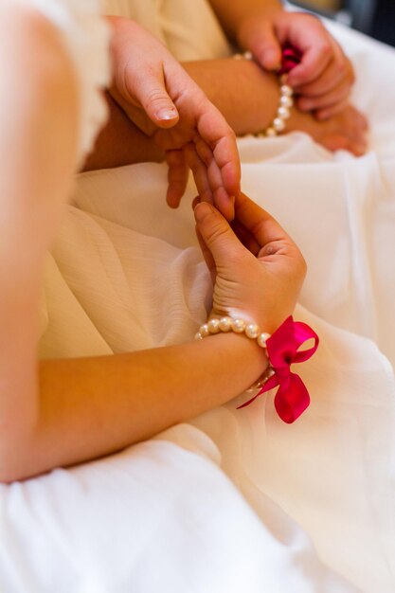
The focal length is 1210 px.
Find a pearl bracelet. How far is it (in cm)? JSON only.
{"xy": [282, 103], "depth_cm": 89.9}
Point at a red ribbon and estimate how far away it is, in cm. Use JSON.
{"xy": [281, 368], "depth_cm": 71.0}
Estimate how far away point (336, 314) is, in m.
0.79
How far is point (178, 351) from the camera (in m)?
0.68
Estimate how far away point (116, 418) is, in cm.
64.1
